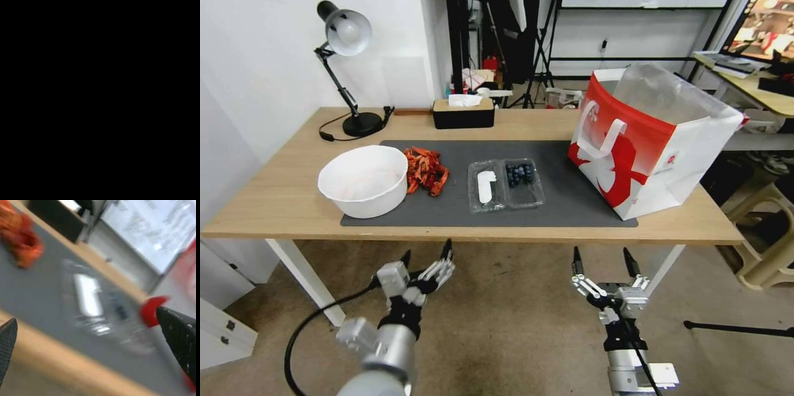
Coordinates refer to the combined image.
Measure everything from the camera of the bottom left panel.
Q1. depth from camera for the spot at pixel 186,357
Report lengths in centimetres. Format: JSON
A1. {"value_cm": 9.7}

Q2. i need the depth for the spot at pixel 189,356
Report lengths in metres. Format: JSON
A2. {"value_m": 0.095}

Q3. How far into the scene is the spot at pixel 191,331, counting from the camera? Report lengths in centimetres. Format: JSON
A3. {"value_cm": 9.4}

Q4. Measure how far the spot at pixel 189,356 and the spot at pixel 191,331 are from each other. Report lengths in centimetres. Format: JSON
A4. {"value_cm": 1.1}

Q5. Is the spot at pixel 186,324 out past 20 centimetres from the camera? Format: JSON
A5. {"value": false}

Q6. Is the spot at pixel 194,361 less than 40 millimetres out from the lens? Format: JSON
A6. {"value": false}

